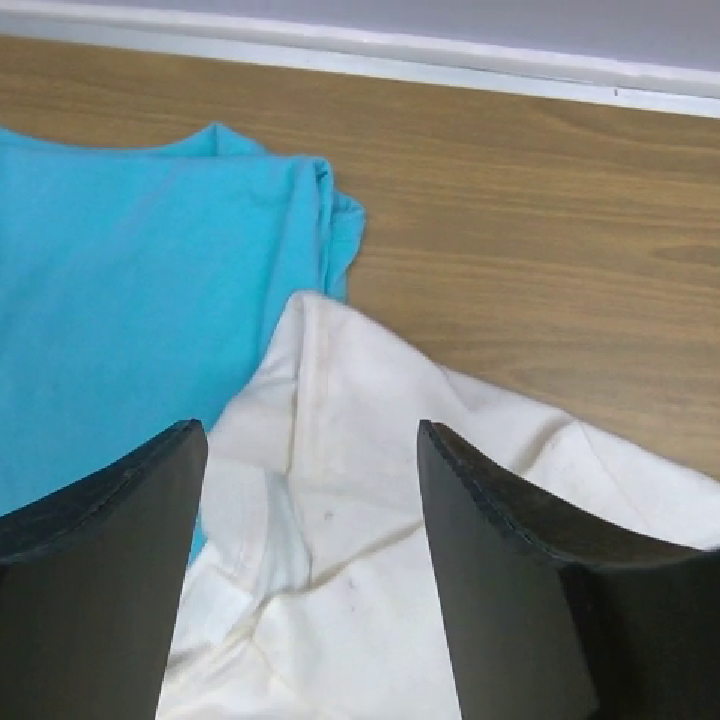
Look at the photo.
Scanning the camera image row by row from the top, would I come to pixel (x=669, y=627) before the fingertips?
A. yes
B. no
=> B
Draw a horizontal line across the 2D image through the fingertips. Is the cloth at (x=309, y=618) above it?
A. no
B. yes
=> A
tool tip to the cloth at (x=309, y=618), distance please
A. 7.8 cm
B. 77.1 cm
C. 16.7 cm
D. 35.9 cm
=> C
